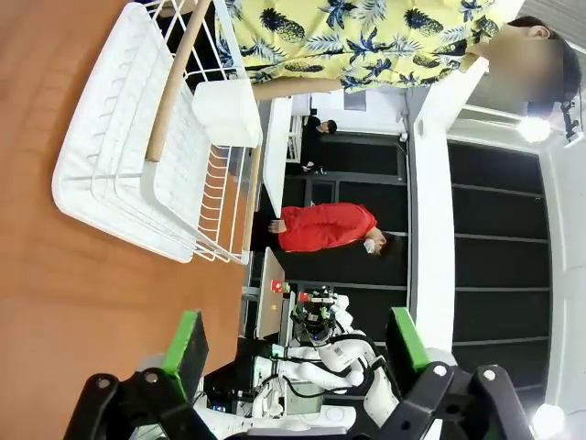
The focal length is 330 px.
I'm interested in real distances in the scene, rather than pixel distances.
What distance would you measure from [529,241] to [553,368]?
4.921 ft

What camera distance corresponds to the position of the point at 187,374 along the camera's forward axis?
0.113 m

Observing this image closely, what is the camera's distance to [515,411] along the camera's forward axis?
0.242ft

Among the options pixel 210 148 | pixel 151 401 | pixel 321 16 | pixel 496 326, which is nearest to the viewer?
pixel 151 401

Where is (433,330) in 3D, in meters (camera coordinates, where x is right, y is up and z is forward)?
(1.368, -1.024, 2.922)

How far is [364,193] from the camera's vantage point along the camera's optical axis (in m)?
3.570

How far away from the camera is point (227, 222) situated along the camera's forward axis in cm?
99.4

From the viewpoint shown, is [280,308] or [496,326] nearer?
[280,308]

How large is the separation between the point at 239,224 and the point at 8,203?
929mm

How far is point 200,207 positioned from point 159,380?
2.262ft

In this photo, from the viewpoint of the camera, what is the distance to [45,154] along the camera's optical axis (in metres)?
0.268

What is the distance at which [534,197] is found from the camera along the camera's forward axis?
10.637 feet

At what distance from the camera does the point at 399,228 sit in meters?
3.431

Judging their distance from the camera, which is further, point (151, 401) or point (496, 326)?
point (496, 326)

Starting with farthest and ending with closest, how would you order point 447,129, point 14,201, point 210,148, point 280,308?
1. point 447,129
2. point 280,308
3. point 210,148
4. point 14,201

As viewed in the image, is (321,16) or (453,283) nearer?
(321,16)

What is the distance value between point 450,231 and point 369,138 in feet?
4.649

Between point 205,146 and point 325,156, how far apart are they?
3.087 metres

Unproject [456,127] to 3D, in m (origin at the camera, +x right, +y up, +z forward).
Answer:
(1.912, 1.133, 3.448)

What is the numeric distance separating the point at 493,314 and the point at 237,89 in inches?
137.32

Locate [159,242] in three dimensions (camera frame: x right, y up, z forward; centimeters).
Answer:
(-23.4, -3.1, 55.2)

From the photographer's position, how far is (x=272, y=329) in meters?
2.248

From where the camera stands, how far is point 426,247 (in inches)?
123.92
